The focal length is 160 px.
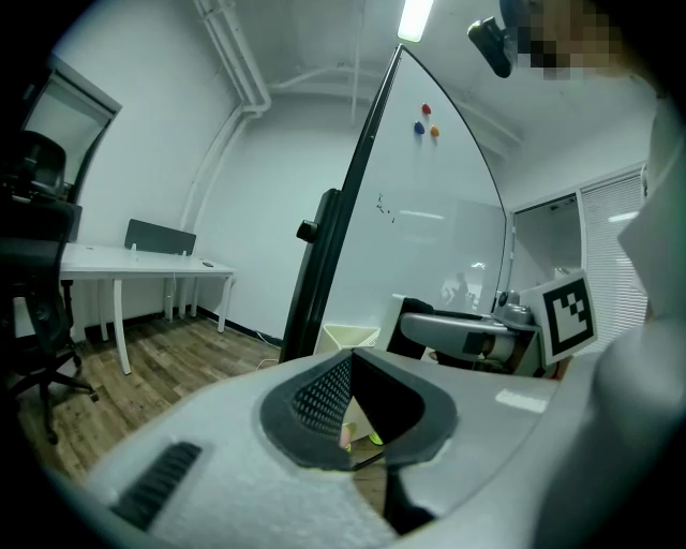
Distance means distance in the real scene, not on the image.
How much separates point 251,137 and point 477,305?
282.3 centimetres

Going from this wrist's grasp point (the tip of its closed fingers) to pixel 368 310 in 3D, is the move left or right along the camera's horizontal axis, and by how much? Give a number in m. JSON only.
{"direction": "right", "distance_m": 0.025}

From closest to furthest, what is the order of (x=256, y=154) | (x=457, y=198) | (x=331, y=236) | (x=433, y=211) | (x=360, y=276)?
(x=331, y=236) < (x=360, y=276) < (x=433, y=211) < (x=457, y=198) < (x=256, y=154)

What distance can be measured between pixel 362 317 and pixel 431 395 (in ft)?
0.629

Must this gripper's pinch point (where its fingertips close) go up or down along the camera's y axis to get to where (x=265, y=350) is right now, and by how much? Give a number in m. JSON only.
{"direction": "down", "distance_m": 0.807}

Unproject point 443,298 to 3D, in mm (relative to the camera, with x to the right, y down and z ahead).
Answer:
(251, 69, 382)

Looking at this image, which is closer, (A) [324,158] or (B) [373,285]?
(B) [373,285]

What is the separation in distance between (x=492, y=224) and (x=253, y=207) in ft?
6.824

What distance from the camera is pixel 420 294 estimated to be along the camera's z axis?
1.040 feet

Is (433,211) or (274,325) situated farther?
(274,325)

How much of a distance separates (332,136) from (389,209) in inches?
82.48

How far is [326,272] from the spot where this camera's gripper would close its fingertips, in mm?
107

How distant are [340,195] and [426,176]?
0.711ft

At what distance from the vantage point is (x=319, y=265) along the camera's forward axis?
0.597ft

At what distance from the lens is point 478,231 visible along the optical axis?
1.593 feet

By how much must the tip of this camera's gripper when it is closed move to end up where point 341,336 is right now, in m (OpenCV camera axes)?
(-0.016, 0.037, 0.110)

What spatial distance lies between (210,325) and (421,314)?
7.538 ft

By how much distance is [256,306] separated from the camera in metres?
1.653

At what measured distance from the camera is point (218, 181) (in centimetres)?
156.5

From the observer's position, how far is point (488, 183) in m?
0.540

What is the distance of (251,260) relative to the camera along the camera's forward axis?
1.629 meters

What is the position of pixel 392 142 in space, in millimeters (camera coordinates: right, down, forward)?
(78, -220, 224)

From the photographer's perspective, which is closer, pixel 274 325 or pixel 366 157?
pixel 366 157

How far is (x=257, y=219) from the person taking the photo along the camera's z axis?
1616 mm

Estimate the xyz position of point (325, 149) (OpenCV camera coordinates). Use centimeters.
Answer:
(-25.2, -144.4, 162.6)

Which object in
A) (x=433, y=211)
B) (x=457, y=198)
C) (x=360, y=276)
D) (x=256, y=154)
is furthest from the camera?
(x=256, y=154)

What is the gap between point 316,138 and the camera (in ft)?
5.307
